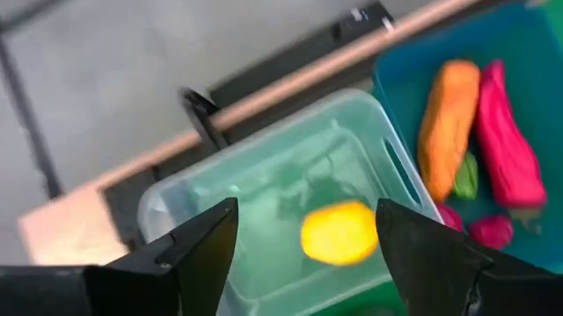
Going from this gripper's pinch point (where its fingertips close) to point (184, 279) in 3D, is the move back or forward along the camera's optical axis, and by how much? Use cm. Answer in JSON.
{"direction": "back", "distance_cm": 4.4}

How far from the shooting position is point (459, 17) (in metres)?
0.281

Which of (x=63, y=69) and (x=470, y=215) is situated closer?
(x=470, y=215)

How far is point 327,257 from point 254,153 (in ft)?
0.417

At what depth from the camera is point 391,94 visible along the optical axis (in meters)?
0.283

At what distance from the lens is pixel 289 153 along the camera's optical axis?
30.1 cm

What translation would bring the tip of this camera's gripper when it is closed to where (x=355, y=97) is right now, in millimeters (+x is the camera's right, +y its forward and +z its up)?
(50, 128, 72)

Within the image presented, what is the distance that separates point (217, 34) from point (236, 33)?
0.077 metres

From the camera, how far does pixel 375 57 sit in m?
0.282

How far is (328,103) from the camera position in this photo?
25.5 centimetres

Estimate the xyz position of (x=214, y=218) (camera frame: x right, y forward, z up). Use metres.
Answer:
(-0.021, 0.086, -0.017)

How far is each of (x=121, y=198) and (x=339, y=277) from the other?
25.1 cm

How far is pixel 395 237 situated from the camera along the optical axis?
0.096 meters

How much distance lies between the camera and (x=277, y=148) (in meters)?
0.301

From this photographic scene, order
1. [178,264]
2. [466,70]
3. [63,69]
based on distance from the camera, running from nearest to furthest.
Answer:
[178,264], [466,70], [63,69]

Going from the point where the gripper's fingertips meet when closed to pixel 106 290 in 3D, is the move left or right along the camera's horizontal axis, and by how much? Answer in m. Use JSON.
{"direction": "left", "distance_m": 0.037}

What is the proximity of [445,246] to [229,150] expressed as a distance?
0.820 feet

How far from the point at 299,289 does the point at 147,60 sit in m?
1.167

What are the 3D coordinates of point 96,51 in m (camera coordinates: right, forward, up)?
(-0.798, 1.196, 0.466)

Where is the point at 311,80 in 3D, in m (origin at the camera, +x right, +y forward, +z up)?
(0.028, 0.291, 0.082)

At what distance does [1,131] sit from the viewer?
1.239 m

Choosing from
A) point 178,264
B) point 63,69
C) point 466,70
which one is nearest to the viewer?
point 178,264

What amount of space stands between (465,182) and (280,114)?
7.12 inches

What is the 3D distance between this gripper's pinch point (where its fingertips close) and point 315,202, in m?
0.187

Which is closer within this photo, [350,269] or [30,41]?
[350,269]

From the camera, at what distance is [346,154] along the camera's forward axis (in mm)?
290

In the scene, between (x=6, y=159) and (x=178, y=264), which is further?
(x=6, y=159)
